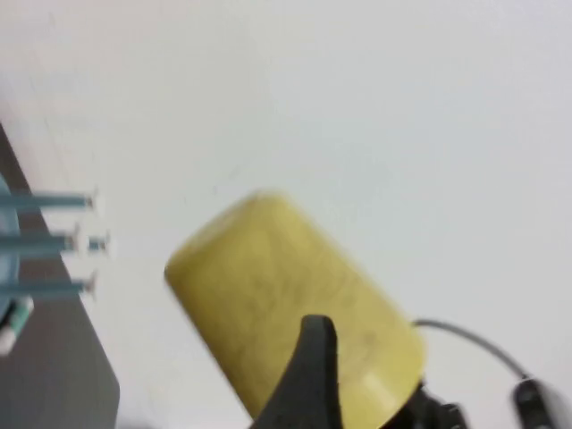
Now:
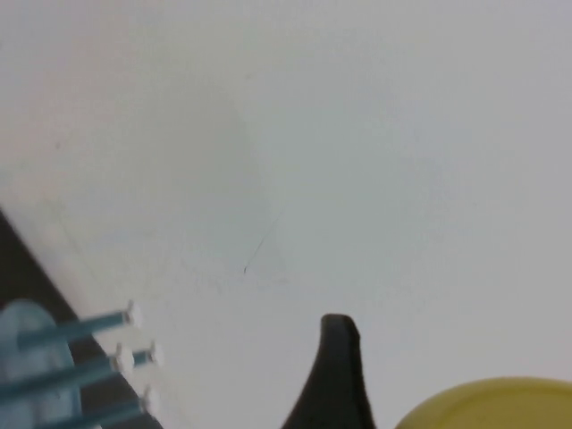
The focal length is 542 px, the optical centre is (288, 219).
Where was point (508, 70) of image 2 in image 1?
[536, 57]
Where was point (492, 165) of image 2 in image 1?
[490, 148]
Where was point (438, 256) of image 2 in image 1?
[411, 223]
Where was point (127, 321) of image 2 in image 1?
[89, 205]
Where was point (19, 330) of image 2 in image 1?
out of view
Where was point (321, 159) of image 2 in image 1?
[329, 97]
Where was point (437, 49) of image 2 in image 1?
[476, 15]
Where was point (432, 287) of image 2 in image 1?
[396, 252]
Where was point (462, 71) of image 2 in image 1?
[493, 44]
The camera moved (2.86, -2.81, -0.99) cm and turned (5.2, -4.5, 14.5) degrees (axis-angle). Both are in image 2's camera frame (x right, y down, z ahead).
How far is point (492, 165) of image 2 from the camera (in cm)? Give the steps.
In image 1: (490, 148)
Lens distortion: small
Corrected for the turn = (490, 148) rotated by (-5.2, 4.5, -14.5) degrees = (518, 141)
Parallax in x = 518 - 492 = 26 px
Pixels from centre = 518 - 288 = 230 px
Depth = (focal length * move right - pixels from centre * move ahead) / parallax = (542 * 2.86 - 230 * (-0.99)) / 26 = (1550.12 - (-227.7)) / 26 = 1777.82 / 26 = 68.4 cm
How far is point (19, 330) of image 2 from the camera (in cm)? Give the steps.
In image 1: out of view, so can't triangulate
Depth ≈ 66.5 cm
